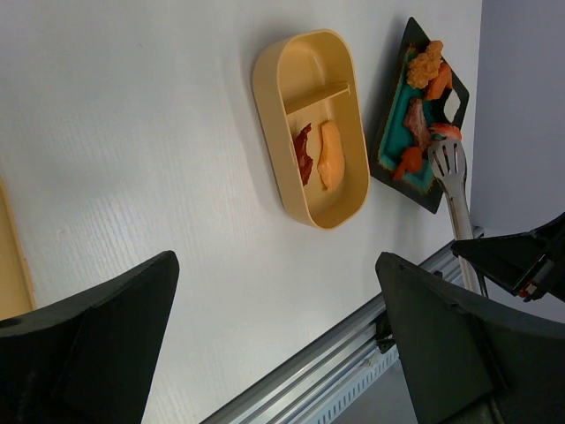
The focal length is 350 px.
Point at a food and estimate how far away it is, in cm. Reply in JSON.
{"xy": [332, 162], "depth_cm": 38.6}
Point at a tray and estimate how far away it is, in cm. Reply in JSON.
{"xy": [305, 84], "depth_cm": 35.2}
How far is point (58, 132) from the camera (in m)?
0.226
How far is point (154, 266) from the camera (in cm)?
12.2
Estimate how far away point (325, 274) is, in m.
0.435
